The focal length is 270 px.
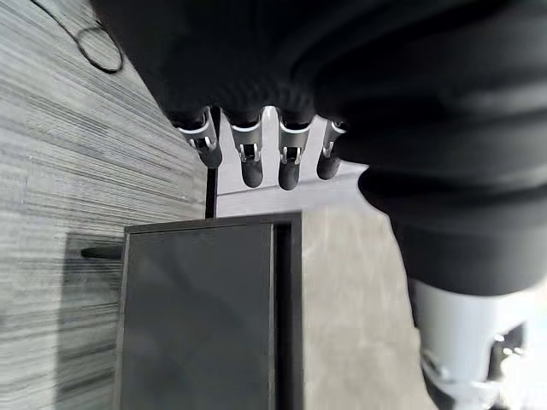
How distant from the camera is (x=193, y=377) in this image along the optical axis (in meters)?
0.414

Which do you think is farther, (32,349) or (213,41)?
(32,349)

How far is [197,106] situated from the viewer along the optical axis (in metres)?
0.088

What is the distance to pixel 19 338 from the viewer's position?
559 millimetres

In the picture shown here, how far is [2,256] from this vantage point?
0.540m

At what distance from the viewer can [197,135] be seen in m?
0.132

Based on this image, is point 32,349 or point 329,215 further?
point 32,349

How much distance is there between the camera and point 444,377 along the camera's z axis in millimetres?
100

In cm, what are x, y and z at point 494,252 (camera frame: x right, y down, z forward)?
(5.4, 0.8, 6.7)

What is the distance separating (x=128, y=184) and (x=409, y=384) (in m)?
0.819

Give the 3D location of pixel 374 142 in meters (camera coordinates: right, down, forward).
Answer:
(0.022, -0.019, 0.062)

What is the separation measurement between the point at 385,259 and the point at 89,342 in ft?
2.495

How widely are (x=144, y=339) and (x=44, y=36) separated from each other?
2.342ft

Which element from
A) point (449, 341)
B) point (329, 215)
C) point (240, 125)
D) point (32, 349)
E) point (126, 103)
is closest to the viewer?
point (449, 341)

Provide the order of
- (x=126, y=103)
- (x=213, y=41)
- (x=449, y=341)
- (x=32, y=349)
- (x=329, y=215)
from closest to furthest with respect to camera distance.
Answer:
(x=213, y=41) < (x=449, y=341) < (x=329, y=215) < (x=32, y=349) < (x=126, y=103)

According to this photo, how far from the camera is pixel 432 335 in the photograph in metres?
0.096

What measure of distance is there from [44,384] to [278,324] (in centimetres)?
61.5

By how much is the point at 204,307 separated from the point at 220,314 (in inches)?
1.23

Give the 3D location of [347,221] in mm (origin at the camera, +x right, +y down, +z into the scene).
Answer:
(87, -1, 340)

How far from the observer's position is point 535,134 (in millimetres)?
47

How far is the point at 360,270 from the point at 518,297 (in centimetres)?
25.4

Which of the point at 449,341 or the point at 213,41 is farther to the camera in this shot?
the point at 449,341

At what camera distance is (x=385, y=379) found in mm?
303
